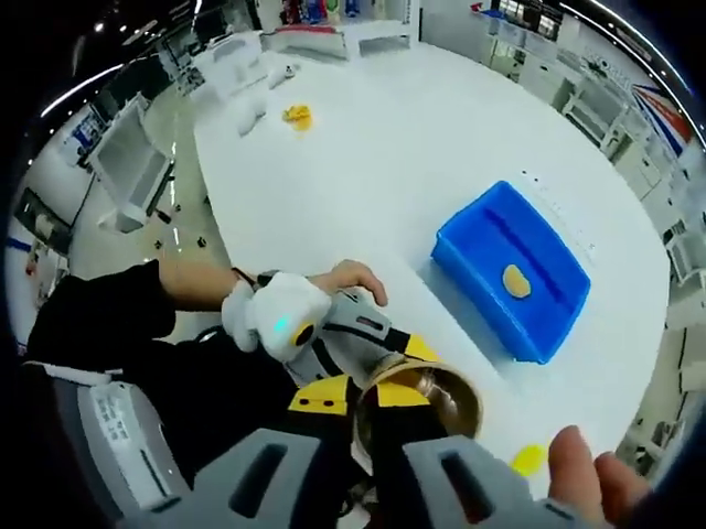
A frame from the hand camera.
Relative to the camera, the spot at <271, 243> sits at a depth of 371 mm.
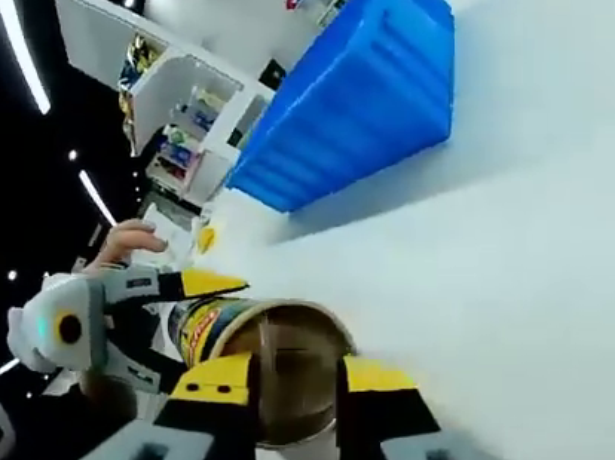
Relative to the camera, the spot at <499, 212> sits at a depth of 108 mm.
